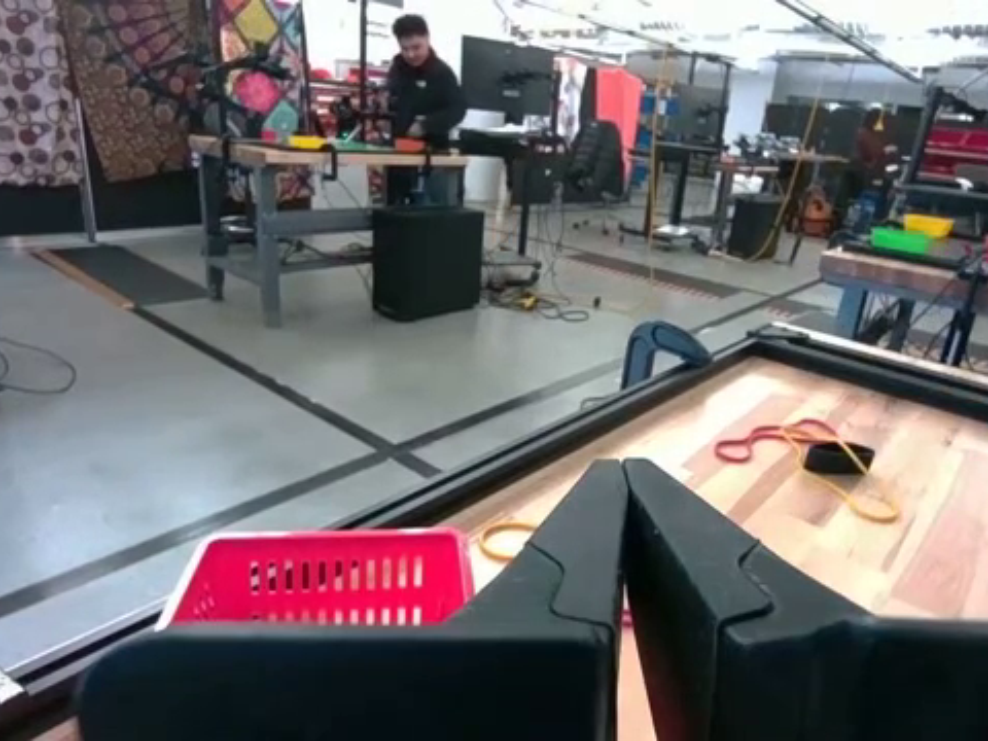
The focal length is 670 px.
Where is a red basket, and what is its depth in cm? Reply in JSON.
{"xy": [353, 577], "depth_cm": 29.3}
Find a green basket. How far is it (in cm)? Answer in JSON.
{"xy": [894, 239], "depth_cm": 179.5}
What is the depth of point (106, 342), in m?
2.938
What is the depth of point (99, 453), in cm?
209.0
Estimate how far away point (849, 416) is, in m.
0.646
